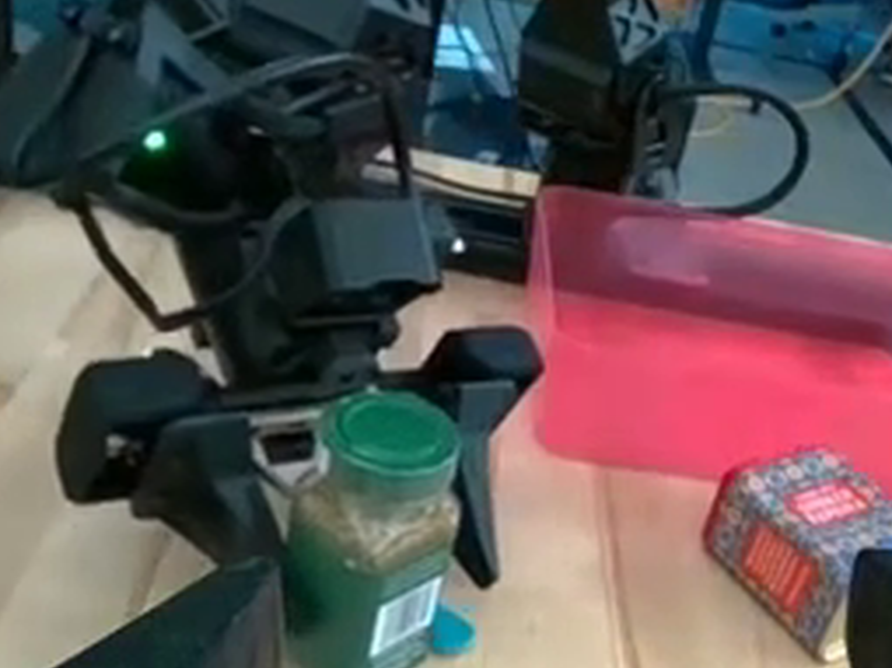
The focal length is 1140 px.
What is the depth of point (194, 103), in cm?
37.9
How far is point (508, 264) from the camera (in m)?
0.69
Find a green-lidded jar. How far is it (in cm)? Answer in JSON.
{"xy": [376, 505], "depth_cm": 35.2}
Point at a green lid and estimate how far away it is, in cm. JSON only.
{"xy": [386, 431], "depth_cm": 35.6}
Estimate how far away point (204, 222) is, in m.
0.41
